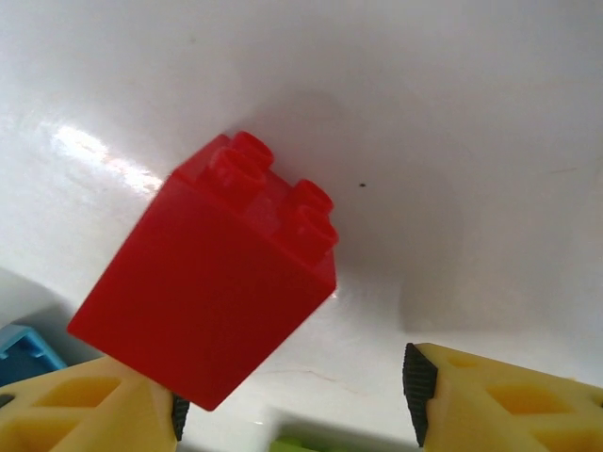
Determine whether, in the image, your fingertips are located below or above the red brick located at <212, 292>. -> below
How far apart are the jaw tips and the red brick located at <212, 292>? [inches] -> 1.8
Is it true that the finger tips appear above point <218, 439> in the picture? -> yes
